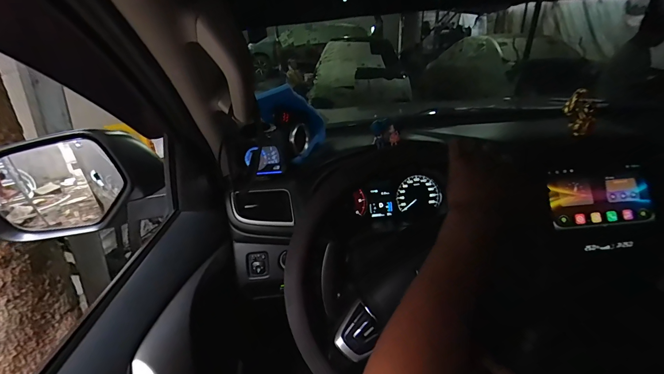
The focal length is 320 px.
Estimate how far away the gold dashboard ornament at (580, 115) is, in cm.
58.6
